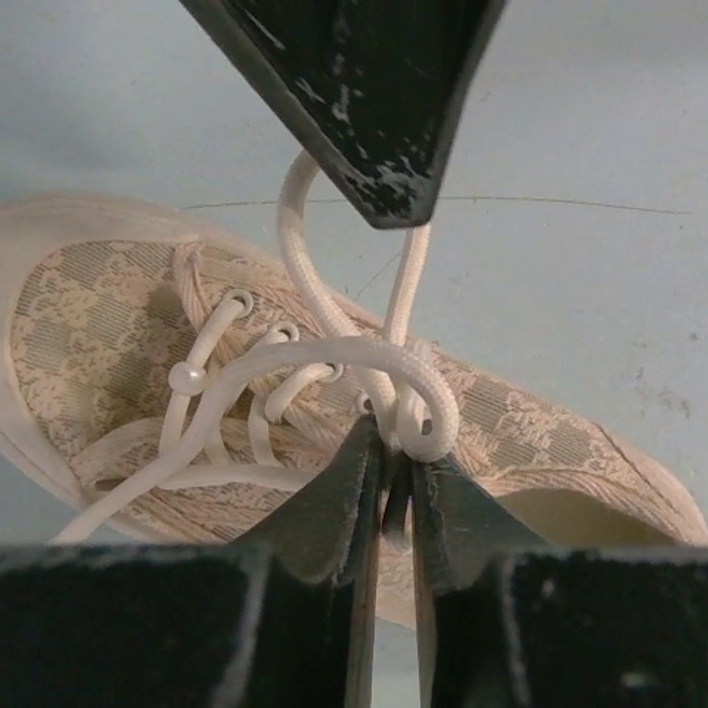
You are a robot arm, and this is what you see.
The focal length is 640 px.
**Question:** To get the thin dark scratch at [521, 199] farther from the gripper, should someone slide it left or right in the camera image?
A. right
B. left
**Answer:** A.

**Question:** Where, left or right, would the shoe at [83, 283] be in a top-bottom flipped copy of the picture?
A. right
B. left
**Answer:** B.

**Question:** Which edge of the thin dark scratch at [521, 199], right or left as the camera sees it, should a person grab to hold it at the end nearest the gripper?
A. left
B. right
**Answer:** A.

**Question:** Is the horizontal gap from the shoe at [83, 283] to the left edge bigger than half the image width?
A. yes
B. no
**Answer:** B.

